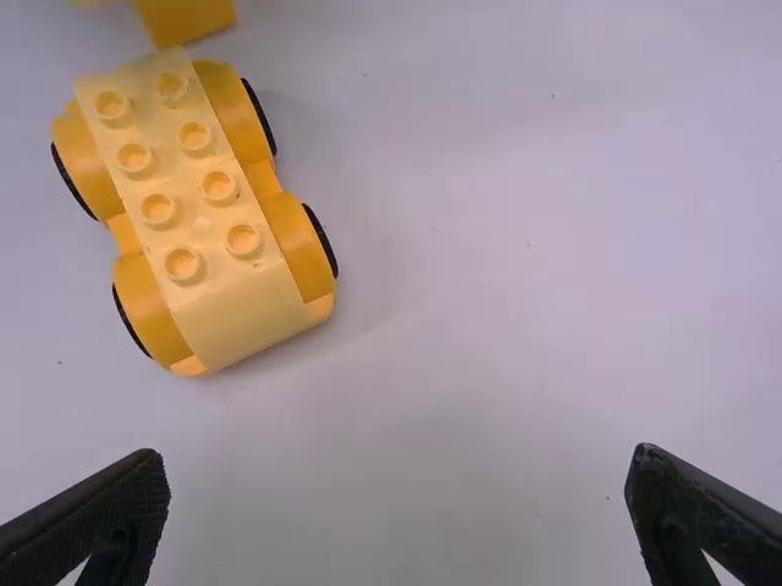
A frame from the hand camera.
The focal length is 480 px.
The forward offset of the car from the gripper's fingertips along the gripper's axis is 5.2 cm.
The sideways correction needed to align the end effector with the car is 5.1 cm to the left.
